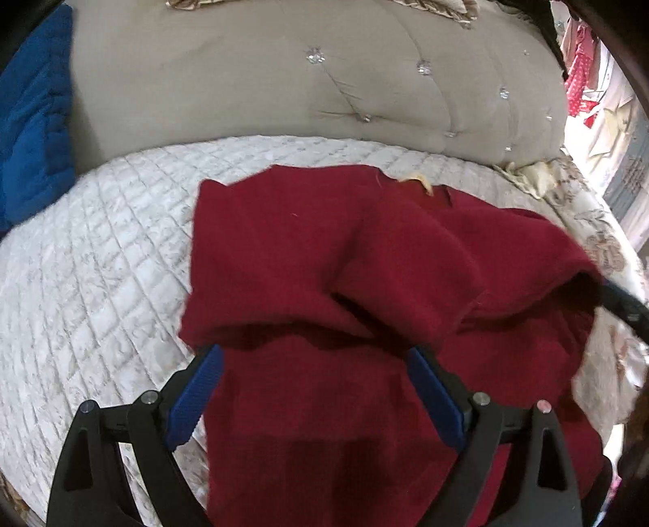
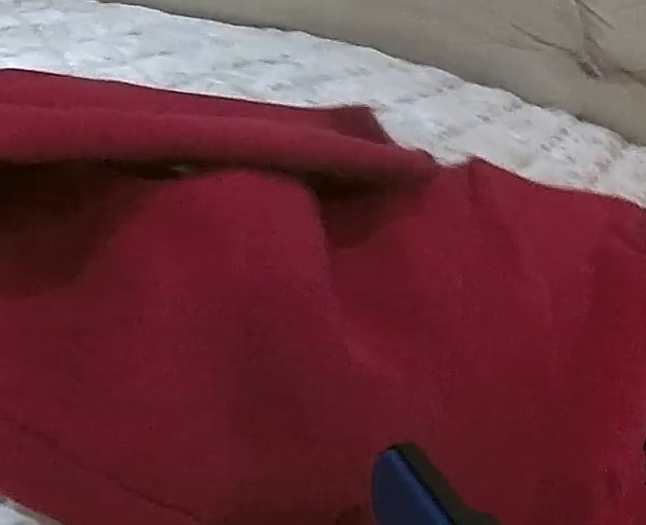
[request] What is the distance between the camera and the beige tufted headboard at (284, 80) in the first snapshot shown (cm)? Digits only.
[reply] 25.8
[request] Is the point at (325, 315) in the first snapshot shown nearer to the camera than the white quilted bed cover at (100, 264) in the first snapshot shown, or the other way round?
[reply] point at (325, 315) in the first snapshot shown
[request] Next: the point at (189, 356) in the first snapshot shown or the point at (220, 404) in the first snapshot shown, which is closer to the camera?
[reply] point at (220, 404) in the first snapshot shown
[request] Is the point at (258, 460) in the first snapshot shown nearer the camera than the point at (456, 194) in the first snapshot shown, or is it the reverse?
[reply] point at (258, 460) in the first snapshot shown
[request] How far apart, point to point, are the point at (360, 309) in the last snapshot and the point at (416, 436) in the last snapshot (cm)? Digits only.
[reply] 4.7
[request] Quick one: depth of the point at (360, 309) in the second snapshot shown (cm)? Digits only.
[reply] 18.4
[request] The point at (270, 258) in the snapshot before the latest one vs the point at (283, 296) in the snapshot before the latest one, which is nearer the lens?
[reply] point at (283, 296) in the snapshot before the latest one
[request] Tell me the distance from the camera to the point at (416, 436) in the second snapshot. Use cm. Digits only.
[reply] 15.1
